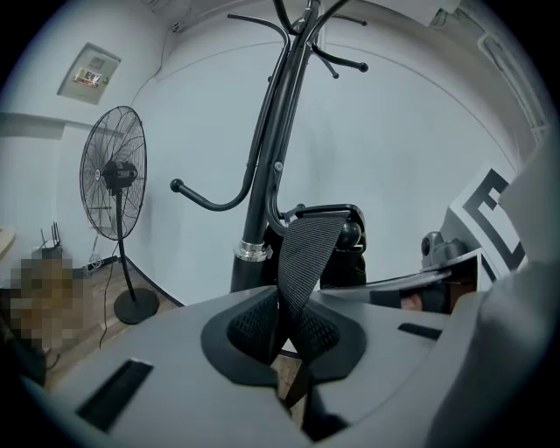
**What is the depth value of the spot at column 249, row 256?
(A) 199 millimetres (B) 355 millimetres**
(A)

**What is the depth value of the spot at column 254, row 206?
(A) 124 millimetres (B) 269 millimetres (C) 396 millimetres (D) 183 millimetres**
(D)

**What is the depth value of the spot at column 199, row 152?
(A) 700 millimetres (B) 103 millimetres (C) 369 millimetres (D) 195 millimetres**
(A)

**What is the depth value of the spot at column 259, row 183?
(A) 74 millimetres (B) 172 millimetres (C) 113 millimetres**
(B)

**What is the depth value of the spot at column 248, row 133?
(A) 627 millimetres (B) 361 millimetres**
(A)

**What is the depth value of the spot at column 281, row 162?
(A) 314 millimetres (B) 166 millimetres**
(B)

